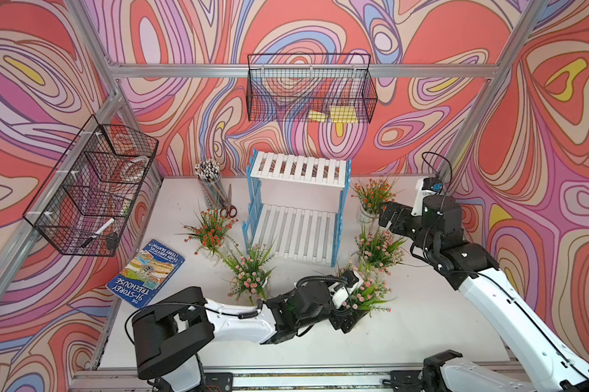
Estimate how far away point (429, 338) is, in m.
0.82
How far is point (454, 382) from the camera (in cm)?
61.2
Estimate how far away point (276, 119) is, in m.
1.08
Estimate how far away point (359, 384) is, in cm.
76.1
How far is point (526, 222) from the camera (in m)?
0.83
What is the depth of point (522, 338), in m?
0.43
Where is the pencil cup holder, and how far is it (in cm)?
(207, 171), 98.6 cm
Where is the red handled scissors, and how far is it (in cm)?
(230, 211), 111.4 cm
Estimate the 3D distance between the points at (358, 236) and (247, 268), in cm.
33.8
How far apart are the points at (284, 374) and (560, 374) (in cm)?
57.4
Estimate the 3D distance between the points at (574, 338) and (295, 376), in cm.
66.5
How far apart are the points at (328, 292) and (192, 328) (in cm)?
28.5
